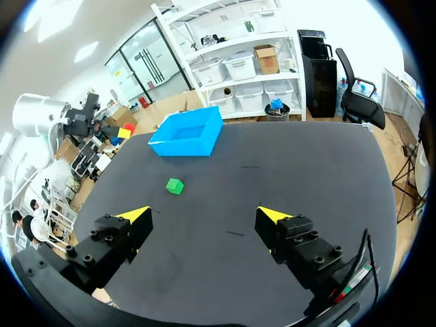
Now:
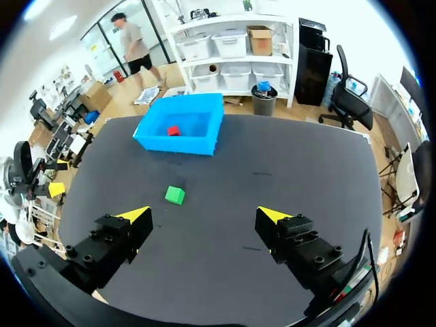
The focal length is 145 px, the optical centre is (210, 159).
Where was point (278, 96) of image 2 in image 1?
[292, 112]
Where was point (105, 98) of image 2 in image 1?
[130, 122]
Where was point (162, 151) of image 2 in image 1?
[171, 156]
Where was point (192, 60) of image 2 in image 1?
[208, 84]
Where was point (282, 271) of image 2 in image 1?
[267, 262]
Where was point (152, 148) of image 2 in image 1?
[163, 154]
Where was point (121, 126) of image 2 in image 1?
[141, 141]
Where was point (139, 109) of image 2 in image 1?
hidden
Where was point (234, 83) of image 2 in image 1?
[248, 104]
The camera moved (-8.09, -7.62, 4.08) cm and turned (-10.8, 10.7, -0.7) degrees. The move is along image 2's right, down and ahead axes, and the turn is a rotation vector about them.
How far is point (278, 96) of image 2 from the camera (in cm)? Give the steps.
Same point in image 1: (292, 112)
Lens distortion: too large to triangulate
Estimated depth: about 126.5 cm
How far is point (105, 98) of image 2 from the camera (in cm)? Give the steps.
Same point in image 1: (130, 122)
Lens distortion: too large to triangulate
Estimated depth: about 246.3 cm
